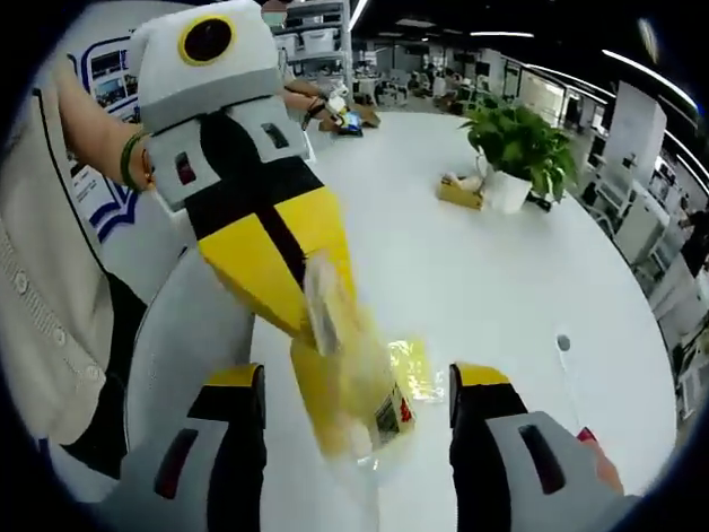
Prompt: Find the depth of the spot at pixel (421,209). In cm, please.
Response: From the lens, the spot at pixel (421,209) is about 61.2 centimeters away.

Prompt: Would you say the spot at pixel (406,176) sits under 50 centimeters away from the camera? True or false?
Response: False.

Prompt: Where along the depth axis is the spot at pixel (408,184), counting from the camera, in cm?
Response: Looking through the camera, the spot at pixel (408,184) is about 70.4 centimeters away.

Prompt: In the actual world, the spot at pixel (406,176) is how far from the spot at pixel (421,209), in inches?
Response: The spot at pixel (421,209) lies at a distance from the spot at pixel (406,176) of about 7.6 inches.

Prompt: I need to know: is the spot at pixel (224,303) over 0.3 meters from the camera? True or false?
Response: True.

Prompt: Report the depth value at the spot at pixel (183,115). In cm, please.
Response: The camera sees the spot at pixel (183,115) at a depth of 7.7 centimeters.

